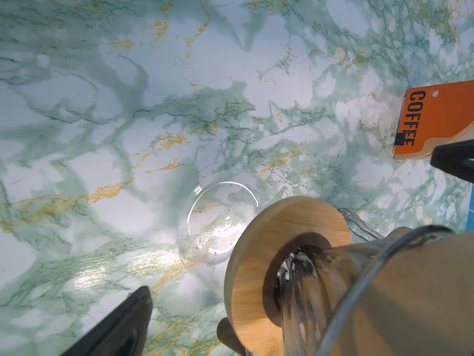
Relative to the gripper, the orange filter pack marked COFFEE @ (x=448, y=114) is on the right.
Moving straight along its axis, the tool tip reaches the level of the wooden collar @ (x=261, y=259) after 1 inch.
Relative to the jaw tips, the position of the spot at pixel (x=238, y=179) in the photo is higher.
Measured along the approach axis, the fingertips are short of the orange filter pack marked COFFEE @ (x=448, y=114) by 10 inches.
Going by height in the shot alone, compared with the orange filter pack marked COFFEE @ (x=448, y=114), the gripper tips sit lower.
